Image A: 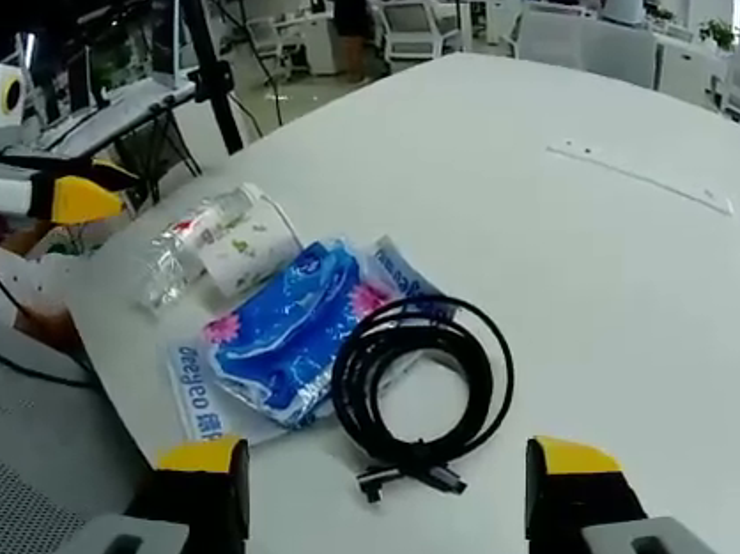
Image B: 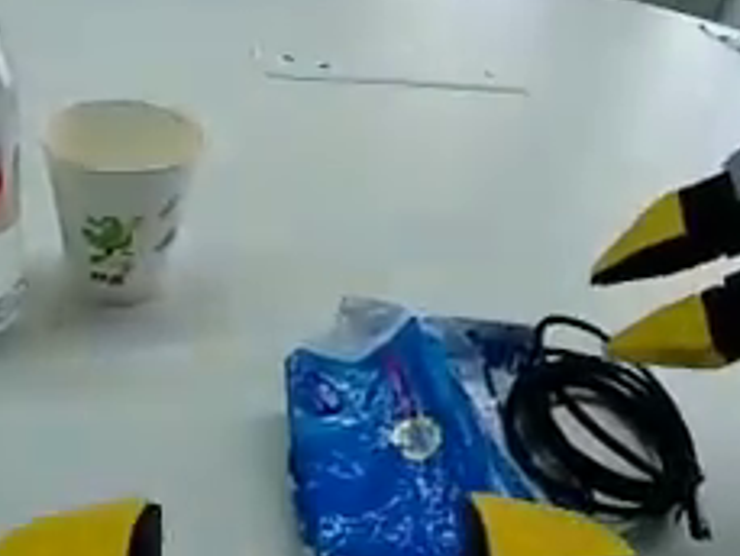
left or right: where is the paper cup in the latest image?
left

